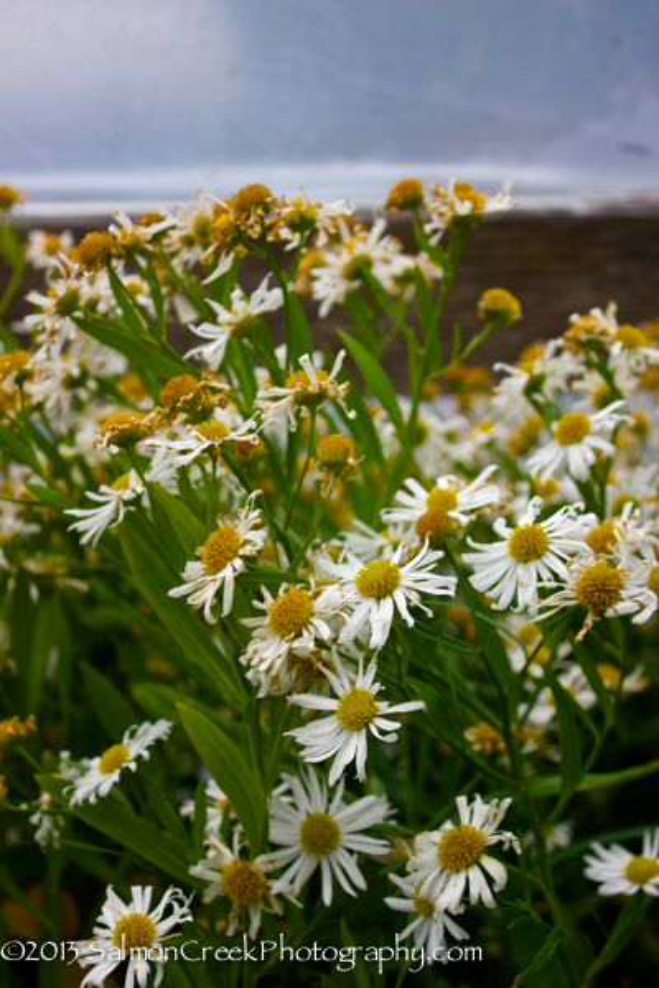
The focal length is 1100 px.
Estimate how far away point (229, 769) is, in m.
0.214
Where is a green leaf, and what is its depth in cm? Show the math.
Position in the image: (178, 613)
Edge pixels: (121, 526), (241, 707)
Size in the image = √((241 - 121)² + (707 - 526)²) = 217 px
Physical size ≈ 4.6 cm
Distance from the camera = focal length × physical size / size in the image = 1100 × 4.6 / 217 = 23.3 cm
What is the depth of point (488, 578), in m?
0.227
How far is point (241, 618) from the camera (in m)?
0.218
